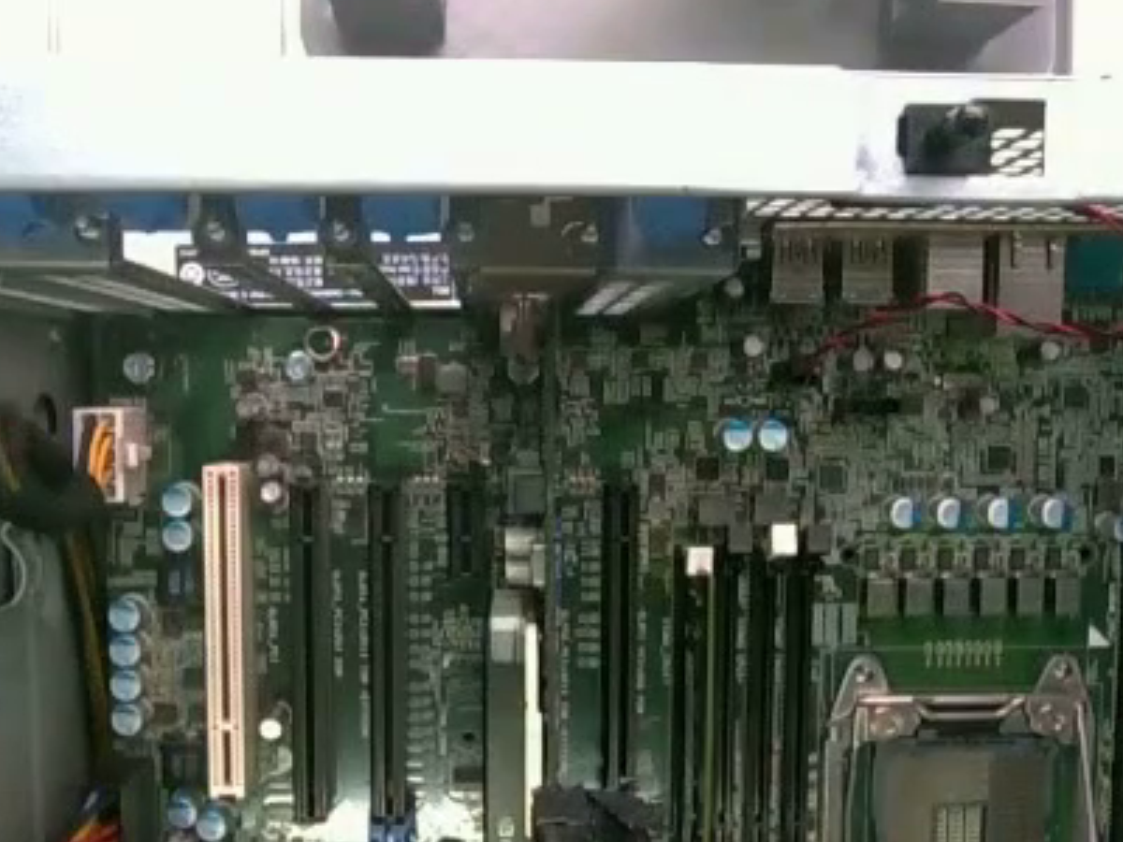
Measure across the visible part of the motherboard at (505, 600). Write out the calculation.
Physical size ≈ 27.4 cm
Opposite edges: (111, 597), (1122, 606)
Apparent size = √((1122 - 111)² + (606 - 597)²) = 1011 px
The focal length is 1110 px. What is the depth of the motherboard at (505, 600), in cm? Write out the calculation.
Depth = focal length · physical size / apparent size = 1110 · 27.4 / 1011 = 30.1 cm
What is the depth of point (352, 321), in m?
0.290
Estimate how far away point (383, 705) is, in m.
0.296
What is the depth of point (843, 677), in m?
0.301
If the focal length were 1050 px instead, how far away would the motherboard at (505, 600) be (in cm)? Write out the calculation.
Depth = focal length · physical size / apparent size = 1050 · 27.4 / 1011 = 28.5 cm
